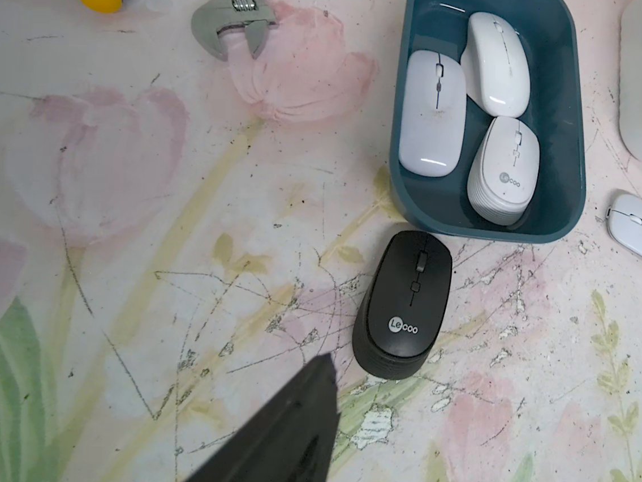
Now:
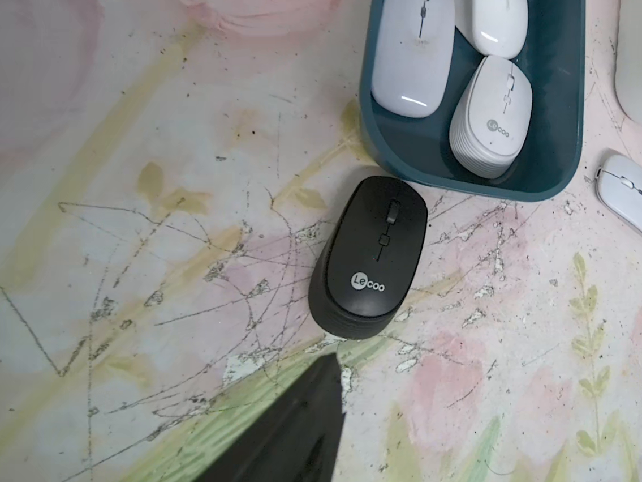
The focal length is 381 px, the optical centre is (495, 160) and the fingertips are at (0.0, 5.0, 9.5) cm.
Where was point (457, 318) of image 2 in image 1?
[485, 358]
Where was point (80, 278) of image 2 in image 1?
[170, 334]
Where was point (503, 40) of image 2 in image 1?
[509, 102]
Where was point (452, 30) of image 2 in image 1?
[464, 98]
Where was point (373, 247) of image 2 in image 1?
[406, 294]
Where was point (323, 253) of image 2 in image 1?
[363, 302]
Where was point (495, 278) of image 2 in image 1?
[518, 318]
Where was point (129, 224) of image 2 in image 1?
[207, 286]
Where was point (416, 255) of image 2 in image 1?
[444, 299]
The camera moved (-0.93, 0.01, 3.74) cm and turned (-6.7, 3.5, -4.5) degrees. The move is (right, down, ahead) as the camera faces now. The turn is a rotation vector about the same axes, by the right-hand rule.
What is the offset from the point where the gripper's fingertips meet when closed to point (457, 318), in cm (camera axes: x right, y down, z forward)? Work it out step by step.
In image 1: (485, 358)
Lens distortion: small, but non-square pixels can throw off triangulation
Estimated depth ≈ 28.8 cm
Right of the camera ≈ -2.9 cm
Down from the camera ≈ 11.2 cm
From the fingertips = (right, down, depth) − fingertips = (-2.9, 11.2, 28.8) − (0.0, 5.0, 9.5) = (-2.9, 6.2, 19.3) cm
If I closed now, would that point be between the fingertips? no
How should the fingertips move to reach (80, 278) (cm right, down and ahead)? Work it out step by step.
In image 1: (170, 334)
Lens distortion: small
With the camera's turn undone = (170, 334) rotated by (6.7, -3.5, 4.5) degrees = (131, 264)
Disparity in x = 131 − 80 = 51 px
Pixels from centre = 131 − 495 = -364 px
Depth = (focal length × move right − pixels from centre × move ahead) ÷ disparity = (381 × (-0.93) − (-364) × 3.74) ÷ 51 = (-354.33 − (-1361.36)) ÷ 51 = 1007.03 ÷ 51 = 19.7 cm
Right of the camera ≈ -21.5 cm
Down from the camera ≈ 5.8 cm
From the fingertips = (right, down, depth) − fingertips = (-21.5, 5.8, 19.7) − (0.0, 5.0, 9.5) = (-21.5, 0.8, 10.2) cm
If I closed now, would that point be between the fingertips? no
